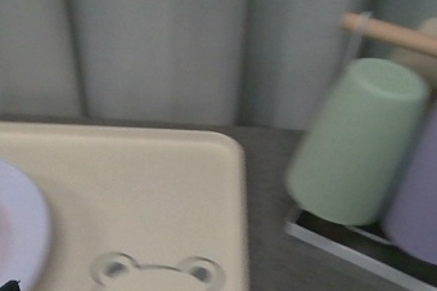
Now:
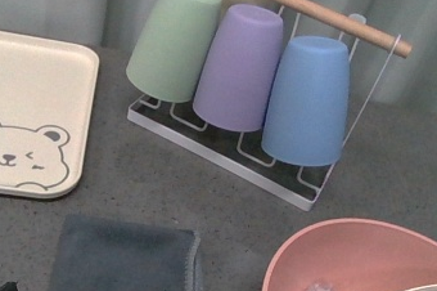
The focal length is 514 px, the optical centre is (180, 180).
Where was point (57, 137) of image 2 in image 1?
[207, 276]
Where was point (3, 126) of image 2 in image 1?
[139, 267]
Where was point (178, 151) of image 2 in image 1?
[362, 277]
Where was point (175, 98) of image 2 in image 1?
[360, 220]
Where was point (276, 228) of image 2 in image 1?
out of view
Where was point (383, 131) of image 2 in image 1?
out of view
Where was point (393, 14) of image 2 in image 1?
out of view
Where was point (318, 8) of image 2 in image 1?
out of view
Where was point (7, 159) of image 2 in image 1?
out of view
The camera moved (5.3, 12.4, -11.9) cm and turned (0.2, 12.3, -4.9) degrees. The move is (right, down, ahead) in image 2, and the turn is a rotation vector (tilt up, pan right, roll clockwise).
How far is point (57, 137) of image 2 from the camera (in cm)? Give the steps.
In image 1: (207, 276)
Lens distortion: small
Corrected for the turn = (207, 276) rotated by (-0.2, -12.3, 4.9) degrees = (87, 276)
Parallax in y = 276 - 137 = 139 px
Pixels from centre = 276 - 180 = 96 px
Depth = (focal length · move down - pixels from centre · move ahead) / parallax = (514 · 12.4 - 96 · (-11.9)) / 139 = (6373.6 - (-1142.4)) / 139 = 7516 / 139 = 54.1 cm
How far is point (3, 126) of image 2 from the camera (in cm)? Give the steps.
In image 1: (139, 267)
Lens distortion: small
Corrected for the turn = (139, 267) rotated by (-0.2, -12.3, 4.9) degrees = (16, 264)
Parallax in y = 264 - 126 = 138 px
Pixels from centre = 264 - 180 = 84 px
Depth = (focal length · move down - pixels from centre · move ahead) / parallax = (514 · 12.4 - 84 · (-11.9)) / 138 = (6373.6 - (-999.6)) / 138 = 7373.2 / 138 = 53.4 cm
